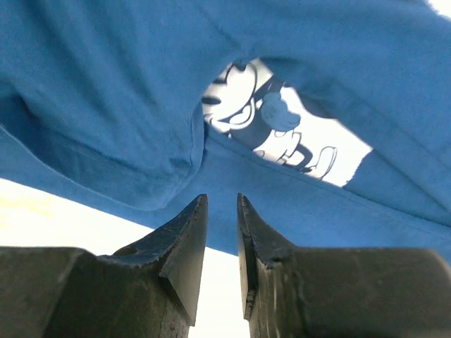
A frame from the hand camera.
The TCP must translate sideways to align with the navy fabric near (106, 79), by 65 millimeters left.
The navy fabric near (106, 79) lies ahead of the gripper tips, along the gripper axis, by 54 millimeters.
